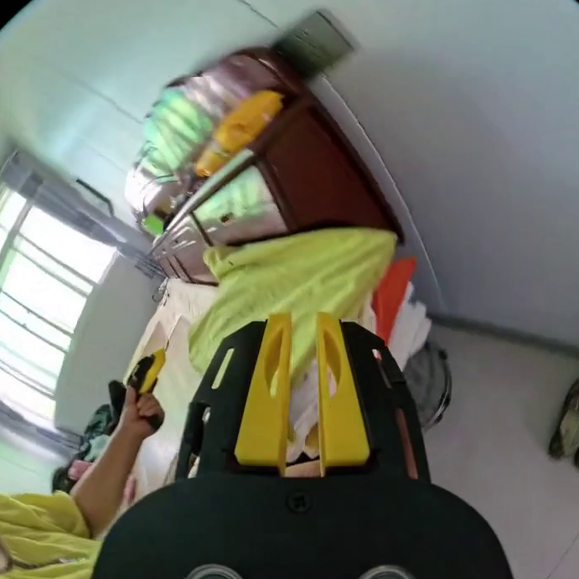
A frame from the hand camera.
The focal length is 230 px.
### How much distance separates the camera from the surface at (450, 470)? In millimeters, please. Number only.
582

### What's the range from the camera to the surface at (220, 413)? In millimeters, please. Number only.
67

### What's farther from the viewpoint: the surface at (485, 425) or the surface at (106, 309)?
surface at (106, 309)

### What's the depth of the surface at (106, 305) in this frame? In millimeters, please. Number only.
2445

### Please report the distance between the lens and the surface at (378, 499). In millimeters, please. Number only.
36

